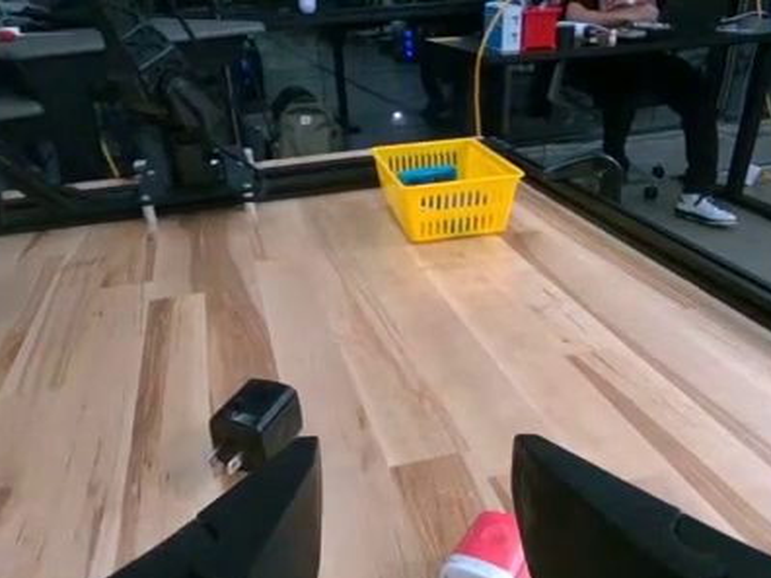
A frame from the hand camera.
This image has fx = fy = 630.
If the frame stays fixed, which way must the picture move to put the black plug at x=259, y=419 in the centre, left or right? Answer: right
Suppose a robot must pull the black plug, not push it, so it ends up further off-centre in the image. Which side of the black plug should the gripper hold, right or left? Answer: left
